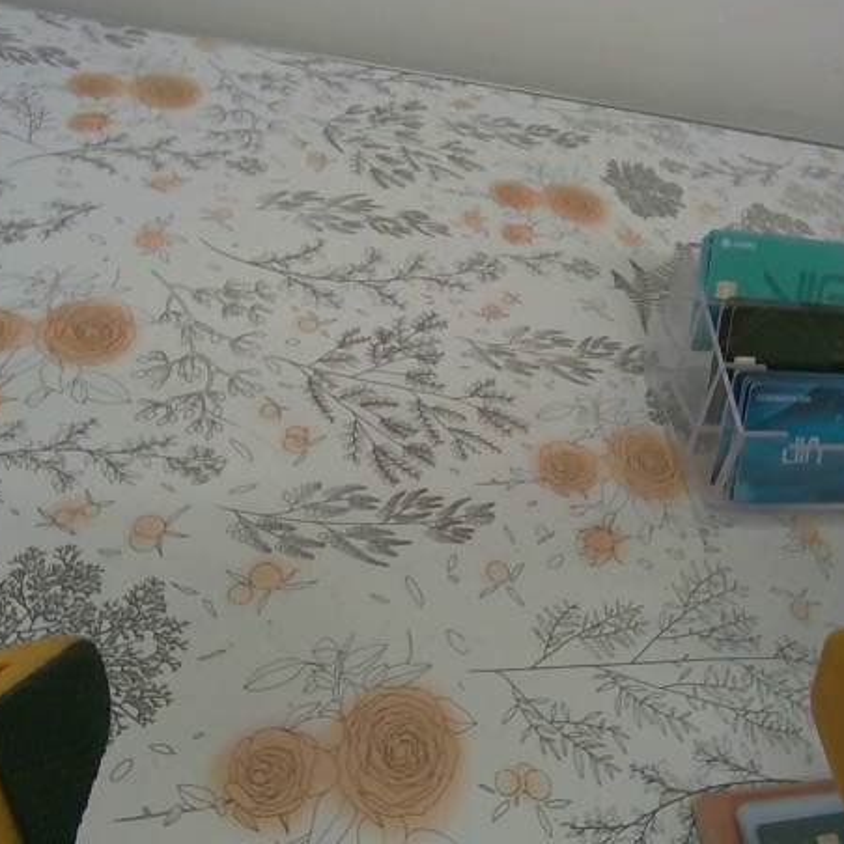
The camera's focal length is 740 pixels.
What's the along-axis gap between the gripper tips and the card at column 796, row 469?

Roughly 216 mm

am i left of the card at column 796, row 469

Yes

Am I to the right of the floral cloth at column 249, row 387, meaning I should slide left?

Yes

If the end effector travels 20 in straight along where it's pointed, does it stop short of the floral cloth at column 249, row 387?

No

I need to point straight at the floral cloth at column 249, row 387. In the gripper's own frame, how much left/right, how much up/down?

Left 90 mm; down 64 mm

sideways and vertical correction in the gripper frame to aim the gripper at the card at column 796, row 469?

Right 156 mm; down 100 mm

